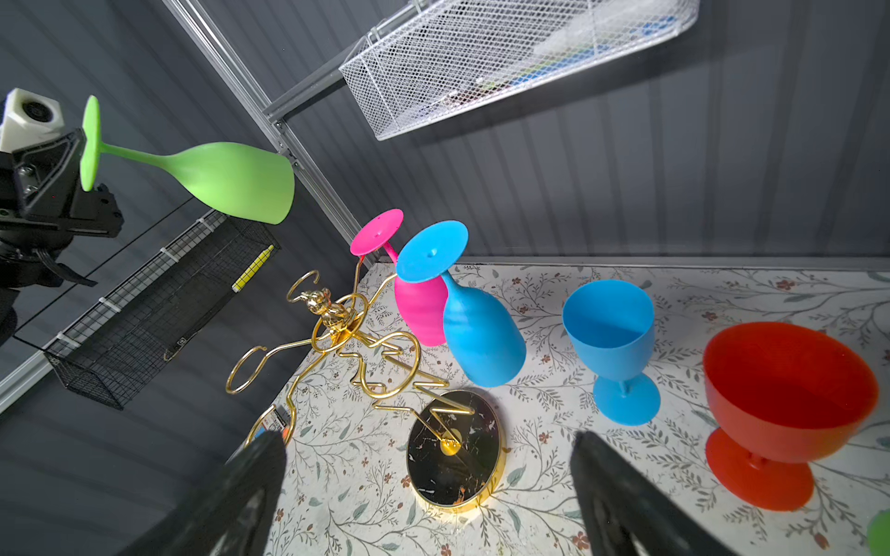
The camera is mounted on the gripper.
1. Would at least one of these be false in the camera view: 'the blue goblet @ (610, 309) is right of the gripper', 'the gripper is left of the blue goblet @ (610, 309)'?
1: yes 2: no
2
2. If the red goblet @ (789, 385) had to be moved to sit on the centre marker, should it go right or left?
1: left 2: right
1
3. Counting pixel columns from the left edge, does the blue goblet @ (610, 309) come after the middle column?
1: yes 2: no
1
